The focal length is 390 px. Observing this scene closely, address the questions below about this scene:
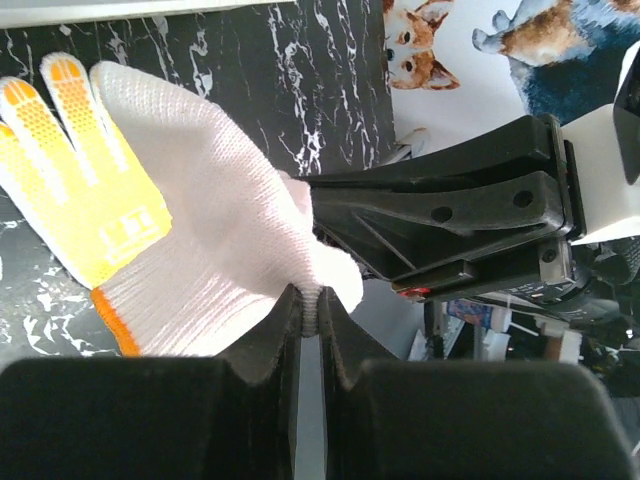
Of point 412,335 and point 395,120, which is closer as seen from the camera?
point 395,120

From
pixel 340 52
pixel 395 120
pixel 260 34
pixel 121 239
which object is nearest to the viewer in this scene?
pixel 121 239

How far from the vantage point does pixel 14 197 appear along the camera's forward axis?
258 mm

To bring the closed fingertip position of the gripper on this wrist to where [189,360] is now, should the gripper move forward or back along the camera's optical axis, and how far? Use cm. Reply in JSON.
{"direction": "back", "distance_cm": 11.6}

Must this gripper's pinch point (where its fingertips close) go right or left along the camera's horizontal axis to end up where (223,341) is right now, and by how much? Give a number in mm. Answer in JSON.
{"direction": "left", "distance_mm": 35}

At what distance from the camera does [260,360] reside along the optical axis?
0.255 feet

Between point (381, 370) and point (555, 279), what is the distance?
0.495ft

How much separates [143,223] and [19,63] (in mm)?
137

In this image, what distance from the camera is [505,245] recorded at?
0.554 ft

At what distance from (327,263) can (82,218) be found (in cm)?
23.5

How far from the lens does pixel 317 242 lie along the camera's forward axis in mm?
148

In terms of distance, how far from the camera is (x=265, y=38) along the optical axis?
1.399 feet

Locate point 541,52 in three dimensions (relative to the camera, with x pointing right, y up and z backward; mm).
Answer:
(349, 291, -589)

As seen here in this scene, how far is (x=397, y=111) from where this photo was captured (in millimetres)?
763

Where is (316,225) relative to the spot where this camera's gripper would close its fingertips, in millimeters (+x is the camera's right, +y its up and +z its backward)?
(3, 28, -63)

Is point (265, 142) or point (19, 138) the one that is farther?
point (265, 142)

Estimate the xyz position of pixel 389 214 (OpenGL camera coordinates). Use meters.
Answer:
(0.036, 0.014, -0.184)

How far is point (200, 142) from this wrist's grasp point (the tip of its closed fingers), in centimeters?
7.1

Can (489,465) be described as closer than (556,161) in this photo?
Yes

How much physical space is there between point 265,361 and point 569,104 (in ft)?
2.316

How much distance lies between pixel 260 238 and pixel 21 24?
0.240 meters

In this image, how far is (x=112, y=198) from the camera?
310 mm

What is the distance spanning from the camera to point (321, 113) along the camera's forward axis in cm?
52.6

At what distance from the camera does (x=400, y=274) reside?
0.218m

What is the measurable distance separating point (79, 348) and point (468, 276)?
29.7 centimetres

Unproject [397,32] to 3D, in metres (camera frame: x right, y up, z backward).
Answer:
(0.151, 0.376, -0.692)

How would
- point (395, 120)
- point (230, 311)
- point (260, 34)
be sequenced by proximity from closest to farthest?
1. point (230, 311)
2. point (260, 34)
3. point (395, 120)
